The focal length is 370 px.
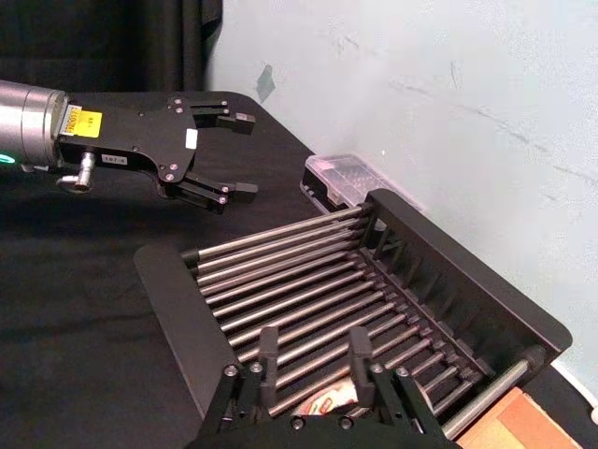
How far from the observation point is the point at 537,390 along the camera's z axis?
334 mm

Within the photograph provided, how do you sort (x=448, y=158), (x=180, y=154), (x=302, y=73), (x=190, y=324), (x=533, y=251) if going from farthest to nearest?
(x=302, y=73)
(x=448, y=158)
(x=533, y=251)
(x=180, y=154)
(x=190, y=324)

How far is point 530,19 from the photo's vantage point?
32.6 cm

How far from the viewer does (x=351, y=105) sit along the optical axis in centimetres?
54.2

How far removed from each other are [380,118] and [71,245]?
0.401 m

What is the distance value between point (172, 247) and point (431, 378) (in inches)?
9.66

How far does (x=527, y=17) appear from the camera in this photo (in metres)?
0.328

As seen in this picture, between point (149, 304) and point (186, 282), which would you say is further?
point (149, 304)

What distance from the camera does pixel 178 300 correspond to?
0.232 metres

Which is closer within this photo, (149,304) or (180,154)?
(180,154)

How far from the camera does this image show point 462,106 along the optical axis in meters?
0.396

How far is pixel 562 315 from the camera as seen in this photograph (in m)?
0.350

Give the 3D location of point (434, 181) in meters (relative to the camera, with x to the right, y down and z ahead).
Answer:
(0.162, -0.058, 0.445)

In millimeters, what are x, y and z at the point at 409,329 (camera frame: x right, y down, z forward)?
(105, 97, 356)

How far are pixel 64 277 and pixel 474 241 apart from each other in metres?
0.424

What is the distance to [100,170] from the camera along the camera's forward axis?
482mm

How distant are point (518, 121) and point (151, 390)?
15.66 inches

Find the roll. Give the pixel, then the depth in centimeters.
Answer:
[329,404], 26.4 centimeters
